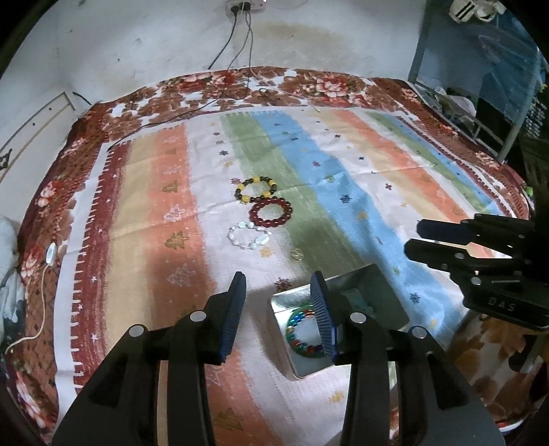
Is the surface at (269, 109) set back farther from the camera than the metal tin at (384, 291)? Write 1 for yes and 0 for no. 1
